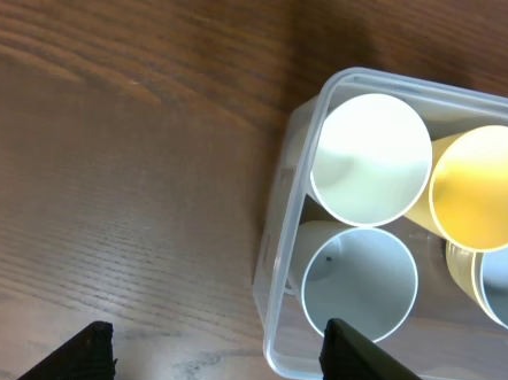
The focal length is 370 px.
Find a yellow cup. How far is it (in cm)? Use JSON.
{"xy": [478, 207], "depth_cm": 25.3}
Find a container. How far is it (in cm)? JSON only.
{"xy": [497, 367], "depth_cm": 35.4}
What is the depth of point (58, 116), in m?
0.285
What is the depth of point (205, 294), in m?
0.318
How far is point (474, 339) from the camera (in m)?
0.347
